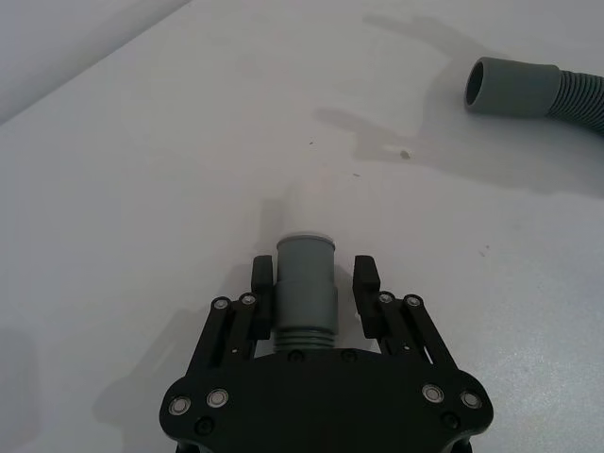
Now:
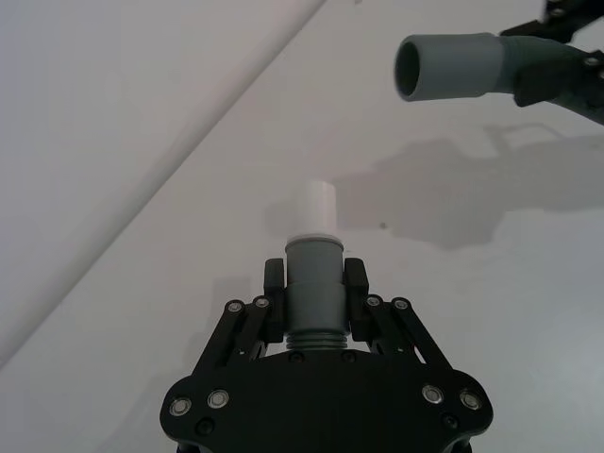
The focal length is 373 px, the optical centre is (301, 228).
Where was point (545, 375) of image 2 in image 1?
[552, 358]
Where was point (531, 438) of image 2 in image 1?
[527, 426]
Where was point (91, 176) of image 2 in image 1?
[26, 23]
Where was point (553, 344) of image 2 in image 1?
[565, 326]
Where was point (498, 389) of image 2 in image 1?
[499, 366]
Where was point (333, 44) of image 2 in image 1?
out of view
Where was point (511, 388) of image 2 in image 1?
[512, 367]
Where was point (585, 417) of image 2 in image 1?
[588, 410]
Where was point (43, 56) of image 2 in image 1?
out of view
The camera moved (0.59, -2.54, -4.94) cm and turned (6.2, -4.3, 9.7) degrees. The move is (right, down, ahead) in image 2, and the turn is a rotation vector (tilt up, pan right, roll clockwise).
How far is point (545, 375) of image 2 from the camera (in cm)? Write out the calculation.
In image 1: (552, 358)
Lens distortion: small
Corrected for the turn = (552, 358) rotated by (-6.2, 4.3, -9.7) degrees = (631, 362)
Parallax in x = 631 - 545 = 86 px
Pixels from centre = 631 - 301 = 330 px
Depth = (focal length * move right - pixels from centre * move ahead) / parallax = (373 * 0.59 - 330 * (-4.94)) / 86 = (220.07 - (-1630.2)) / 86 = 1850.27 / 86 = 21.5 cm
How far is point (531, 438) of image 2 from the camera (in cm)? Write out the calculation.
In image 1: (527, 426)
Lens distortion: small
Corrected for the turn = (527, 426) rotated by (-6.2, 4.3, -9.7) degrees = (622, 444)
Parallax in x = 622 - 531 = 91 px
Pixels from centre = 622 - 301 = 321 px
Depth = (focal length * move right - pixels from centre * move ahead) / parallax = (373 * 0.59 - 321 * (-4.94)) / 91 = (220.07 - (-1585.74)) / 91 = 1805.81 / 91 = 19.8 cm
